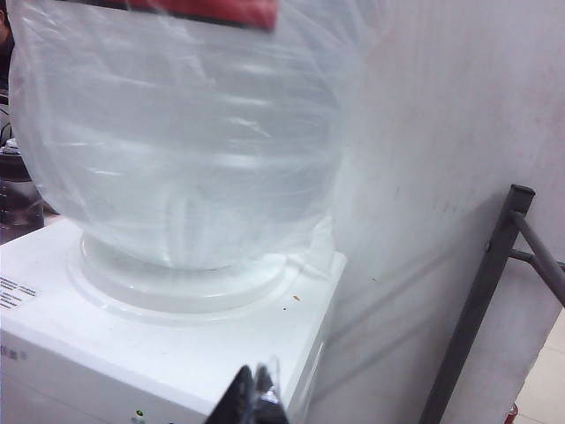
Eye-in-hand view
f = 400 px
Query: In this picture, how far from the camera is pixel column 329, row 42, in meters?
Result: ~0.245 m
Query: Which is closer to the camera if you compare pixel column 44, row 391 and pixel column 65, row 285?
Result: pixel column 44, row 391
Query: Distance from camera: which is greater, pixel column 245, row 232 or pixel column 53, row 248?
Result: pixel column 53, row 248
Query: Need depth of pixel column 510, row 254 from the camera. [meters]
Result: ~0.434 m
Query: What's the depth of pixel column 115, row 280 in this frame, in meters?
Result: ~0.325 m
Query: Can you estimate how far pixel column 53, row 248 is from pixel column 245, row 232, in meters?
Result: ~0.208 m
